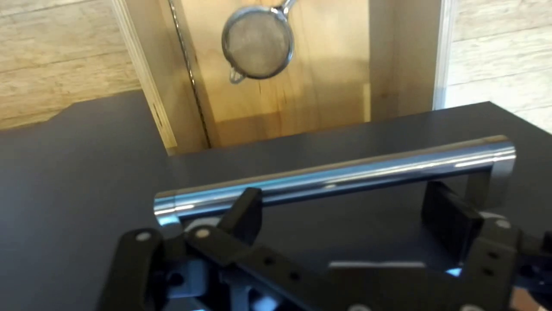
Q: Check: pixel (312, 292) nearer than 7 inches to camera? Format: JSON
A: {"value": true}
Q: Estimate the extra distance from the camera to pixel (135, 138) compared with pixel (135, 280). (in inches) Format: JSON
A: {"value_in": 19.3}
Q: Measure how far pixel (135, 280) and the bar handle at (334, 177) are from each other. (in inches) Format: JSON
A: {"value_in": 3.9}
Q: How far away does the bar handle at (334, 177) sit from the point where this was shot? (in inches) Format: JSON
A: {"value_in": 6.2}
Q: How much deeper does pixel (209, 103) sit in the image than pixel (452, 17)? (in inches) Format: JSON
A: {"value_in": 4.5}
